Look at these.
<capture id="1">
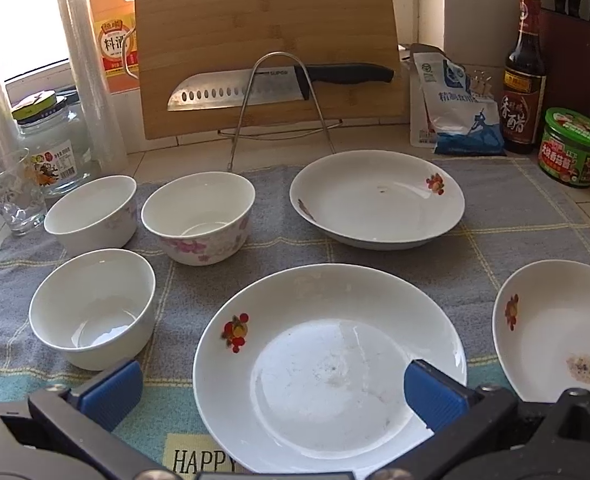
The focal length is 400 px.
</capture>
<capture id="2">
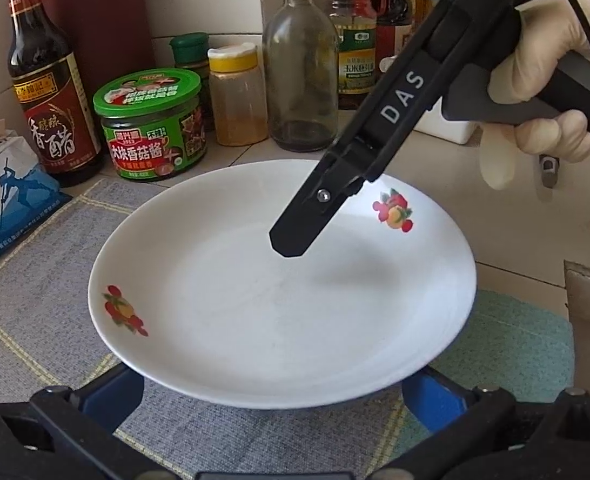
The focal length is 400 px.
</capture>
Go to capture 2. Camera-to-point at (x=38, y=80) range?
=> It's 0.292 m away.
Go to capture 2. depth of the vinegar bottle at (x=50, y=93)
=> About 0.304 m from the camera.
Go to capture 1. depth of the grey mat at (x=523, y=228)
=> 0.403 m or so.
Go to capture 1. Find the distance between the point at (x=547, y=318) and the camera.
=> That's 0.298 m.
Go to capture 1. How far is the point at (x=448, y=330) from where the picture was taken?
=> Estimated at 0.268 m.
